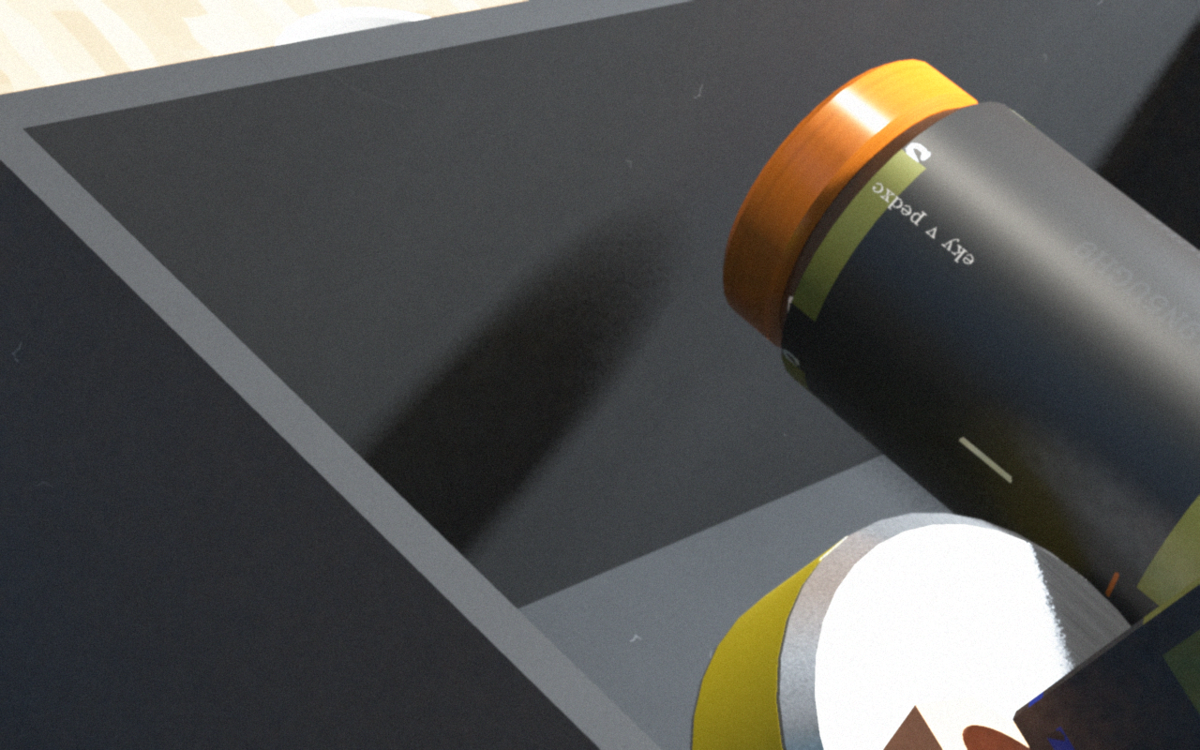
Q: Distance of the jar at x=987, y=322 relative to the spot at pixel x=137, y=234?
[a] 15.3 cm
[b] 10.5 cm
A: [a] 15.3 cm
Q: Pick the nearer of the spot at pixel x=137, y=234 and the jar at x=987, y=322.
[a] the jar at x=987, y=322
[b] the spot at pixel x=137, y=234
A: [b] the spot at pixel x=137, y=234
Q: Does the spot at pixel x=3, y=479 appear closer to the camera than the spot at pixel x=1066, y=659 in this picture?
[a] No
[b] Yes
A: [b] Yes
